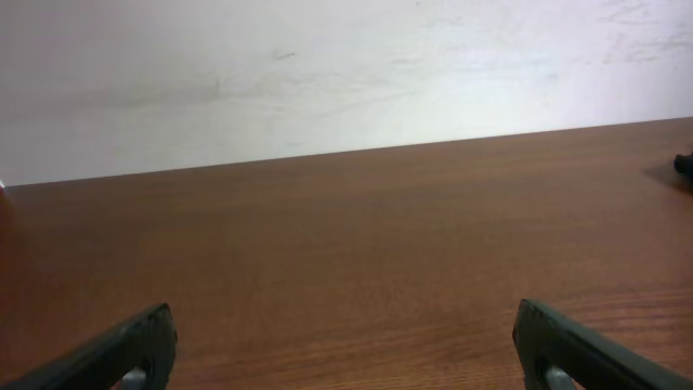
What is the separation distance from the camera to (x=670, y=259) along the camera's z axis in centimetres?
34.4

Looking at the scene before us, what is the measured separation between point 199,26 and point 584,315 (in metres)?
0.60

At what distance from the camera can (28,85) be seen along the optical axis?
545 millimetres

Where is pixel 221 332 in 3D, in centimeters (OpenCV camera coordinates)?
(-11.1, 11.9, 30.5)

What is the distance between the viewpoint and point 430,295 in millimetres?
326

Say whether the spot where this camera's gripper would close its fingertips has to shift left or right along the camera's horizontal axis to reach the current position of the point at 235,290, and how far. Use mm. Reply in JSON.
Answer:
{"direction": "left", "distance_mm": 112}

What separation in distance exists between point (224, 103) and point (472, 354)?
20.28 inches

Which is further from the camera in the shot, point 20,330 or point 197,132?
point 197,132

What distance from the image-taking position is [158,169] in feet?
2.06

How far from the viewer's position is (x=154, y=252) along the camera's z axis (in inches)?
16.36

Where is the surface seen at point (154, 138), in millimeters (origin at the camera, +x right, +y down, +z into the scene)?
(-333, -99, 599)

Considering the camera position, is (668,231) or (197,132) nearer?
(668,231)

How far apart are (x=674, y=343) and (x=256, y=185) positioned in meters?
0.50

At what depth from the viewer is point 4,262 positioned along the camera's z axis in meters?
0.42

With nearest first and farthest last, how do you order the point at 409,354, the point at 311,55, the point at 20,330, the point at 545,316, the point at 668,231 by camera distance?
the point at 545,316 < the point at 409,354 < the point at 20,330 < the point at 668,231 < the point at 311,55

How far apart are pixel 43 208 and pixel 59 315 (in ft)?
0.95

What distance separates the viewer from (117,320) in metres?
0.33

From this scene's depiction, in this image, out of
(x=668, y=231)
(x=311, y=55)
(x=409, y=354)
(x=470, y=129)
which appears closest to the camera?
(x=409, y=354)

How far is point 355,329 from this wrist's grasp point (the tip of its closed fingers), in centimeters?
21.8

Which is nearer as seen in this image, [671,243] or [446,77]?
[671,243]

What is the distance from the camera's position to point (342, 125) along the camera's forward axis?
0.62 metres

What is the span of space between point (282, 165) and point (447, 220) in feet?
1.00

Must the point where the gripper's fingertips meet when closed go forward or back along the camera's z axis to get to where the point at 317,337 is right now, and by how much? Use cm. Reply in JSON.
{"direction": "forward", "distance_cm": 19.9}

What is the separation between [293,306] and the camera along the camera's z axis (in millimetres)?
327

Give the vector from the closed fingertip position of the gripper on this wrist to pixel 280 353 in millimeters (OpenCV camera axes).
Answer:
(-53, 94, 187)

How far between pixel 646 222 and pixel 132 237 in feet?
2.03

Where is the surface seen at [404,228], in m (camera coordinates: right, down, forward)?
(0.067, 0.039, 0.422)
